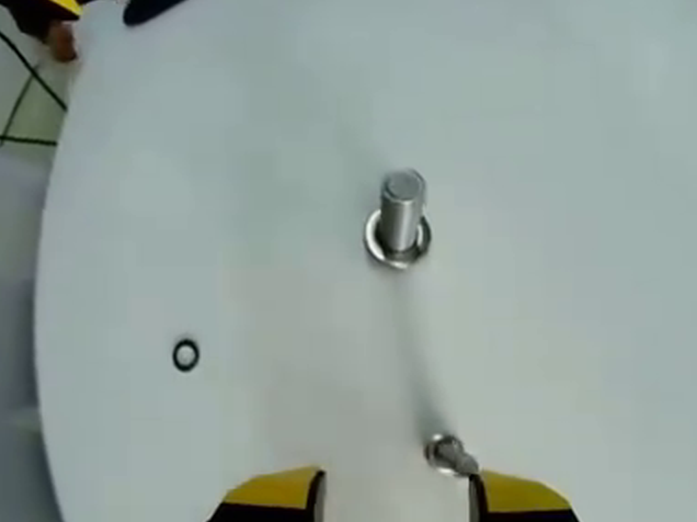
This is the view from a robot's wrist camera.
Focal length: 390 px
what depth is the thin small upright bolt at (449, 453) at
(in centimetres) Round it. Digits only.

17

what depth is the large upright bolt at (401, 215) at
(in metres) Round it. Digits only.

0.17

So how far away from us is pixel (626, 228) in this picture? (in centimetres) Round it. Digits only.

22

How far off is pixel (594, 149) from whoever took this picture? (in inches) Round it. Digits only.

9

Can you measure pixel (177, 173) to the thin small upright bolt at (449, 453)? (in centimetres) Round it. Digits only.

25

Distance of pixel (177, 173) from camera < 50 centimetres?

yep

